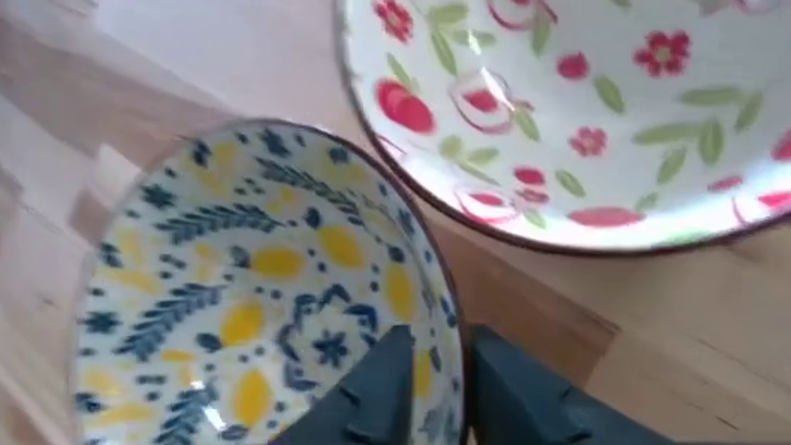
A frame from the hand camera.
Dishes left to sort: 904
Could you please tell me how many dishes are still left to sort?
904 dishes
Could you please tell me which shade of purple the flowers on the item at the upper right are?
The flowers on that item are pinkish red rather than purple.
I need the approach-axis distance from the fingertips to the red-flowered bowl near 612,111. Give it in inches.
1.9 inches
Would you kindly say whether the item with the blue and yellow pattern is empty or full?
Empty
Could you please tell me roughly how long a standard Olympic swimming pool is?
A standard Olympic swimming pool is 50 metres long.
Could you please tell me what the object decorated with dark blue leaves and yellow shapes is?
A patterned bowl
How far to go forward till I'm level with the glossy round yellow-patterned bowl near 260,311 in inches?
2.1 inches
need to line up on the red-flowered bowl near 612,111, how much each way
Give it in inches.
2.0 inches to the right / 1.9 inches up
